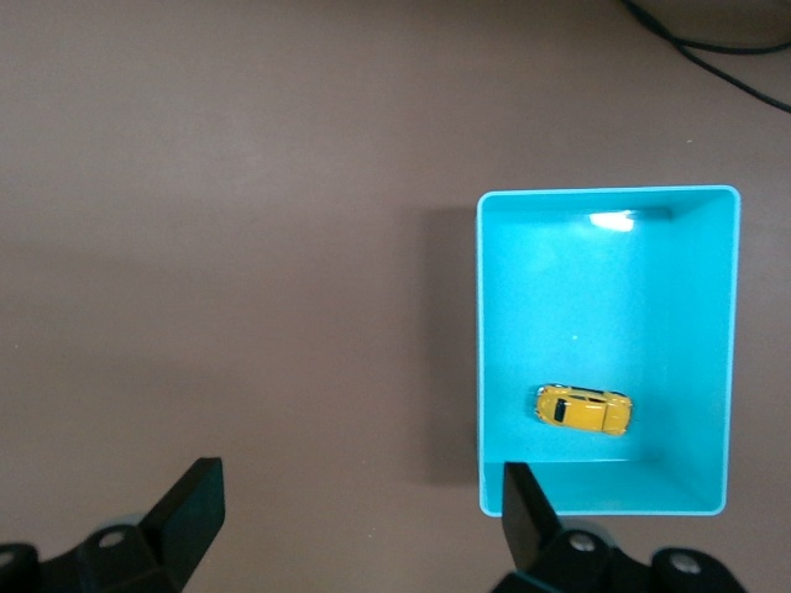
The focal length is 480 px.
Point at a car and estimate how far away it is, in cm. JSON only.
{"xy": [583, 409], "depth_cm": 52.2}
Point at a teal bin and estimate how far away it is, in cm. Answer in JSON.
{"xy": [705, 309], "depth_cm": 45.0}
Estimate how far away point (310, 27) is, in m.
0.526
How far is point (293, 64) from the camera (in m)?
0.532
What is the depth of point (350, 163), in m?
0.540
